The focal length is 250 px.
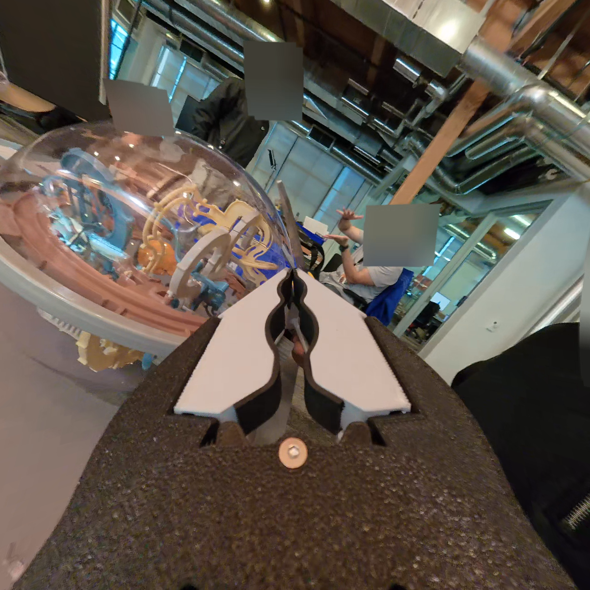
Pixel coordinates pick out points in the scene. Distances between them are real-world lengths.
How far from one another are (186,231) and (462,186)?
4336 mm

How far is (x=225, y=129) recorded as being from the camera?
4.082 ft

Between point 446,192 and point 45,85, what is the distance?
4.62 m

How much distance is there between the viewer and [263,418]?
2.92 inches

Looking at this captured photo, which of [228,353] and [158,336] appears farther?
[158,336]

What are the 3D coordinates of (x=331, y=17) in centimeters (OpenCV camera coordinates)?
(46.2, -349.0, 311.5)

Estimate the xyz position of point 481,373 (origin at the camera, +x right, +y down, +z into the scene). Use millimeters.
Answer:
(235, 99, 311)

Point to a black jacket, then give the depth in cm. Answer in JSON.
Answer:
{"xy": [230, 127], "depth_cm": 123.9}

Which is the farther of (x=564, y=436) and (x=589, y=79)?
(x=589, y=79)

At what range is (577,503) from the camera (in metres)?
0.18

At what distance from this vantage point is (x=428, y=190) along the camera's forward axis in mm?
4850

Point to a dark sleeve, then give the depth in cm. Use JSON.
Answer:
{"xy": [526, 431], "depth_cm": 23.1}

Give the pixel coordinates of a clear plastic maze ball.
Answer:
[121, 204]

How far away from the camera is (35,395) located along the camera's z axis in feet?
0.55

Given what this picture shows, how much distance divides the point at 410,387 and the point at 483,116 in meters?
3.15

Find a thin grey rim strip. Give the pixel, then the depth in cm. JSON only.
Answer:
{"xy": [287, 220], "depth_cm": 16.1}

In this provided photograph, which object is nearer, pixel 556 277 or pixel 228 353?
pixel 228 353

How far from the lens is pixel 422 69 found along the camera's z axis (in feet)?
7.81

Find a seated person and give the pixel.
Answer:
[367, 274]

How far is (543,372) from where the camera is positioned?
255 millimetres

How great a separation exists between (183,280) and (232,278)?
26 mm

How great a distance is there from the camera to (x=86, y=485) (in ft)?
0.16

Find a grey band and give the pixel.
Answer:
(48,287)
